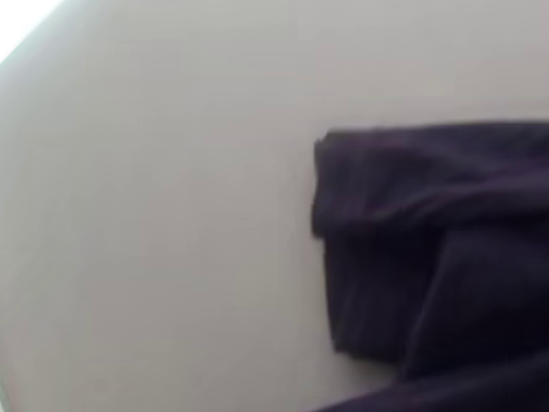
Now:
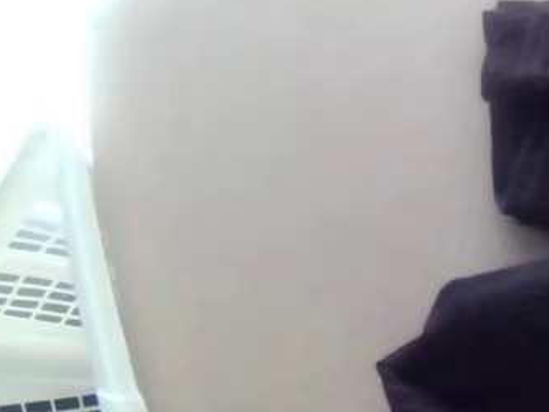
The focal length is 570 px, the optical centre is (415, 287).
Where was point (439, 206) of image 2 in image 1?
[282, 337]
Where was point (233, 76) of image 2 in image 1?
[91, 199]
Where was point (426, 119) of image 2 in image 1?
[266, 250]
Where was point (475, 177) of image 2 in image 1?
[313, 308]
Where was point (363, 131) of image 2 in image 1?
[210, 261]
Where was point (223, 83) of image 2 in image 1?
[82, 205]
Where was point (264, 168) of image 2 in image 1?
[125, 296]
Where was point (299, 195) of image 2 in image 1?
[158, 324]
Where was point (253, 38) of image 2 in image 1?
[107, 159]
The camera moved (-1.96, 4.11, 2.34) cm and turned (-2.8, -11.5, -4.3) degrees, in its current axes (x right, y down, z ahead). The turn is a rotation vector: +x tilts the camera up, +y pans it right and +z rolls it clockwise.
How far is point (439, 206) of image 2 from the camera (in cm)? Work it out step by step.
In image 1: (282, 337)
Lens distortion: small
Without the rotation = (282, 337) rotated by (2.8, 11.5, 4.3) degrees = (397, 302)
Shift in y = 302 - 206 = 96 px
Pixels from centre = 302 - 287 = 15 px
Depth = (focal length * move down - pixels from centre * move ahead) / shift = (570 * 4.11 - 15 * 2.34) / 96 = (2342.7 - 35.1) / 96 = 2307.6 / 96 = 24.0 cm
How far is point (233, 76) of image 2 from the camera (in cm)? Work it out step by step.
In image 1: (91, 199)
Lens distortion: too large to triangulate
Depth by eye ≈ 29.2 cm
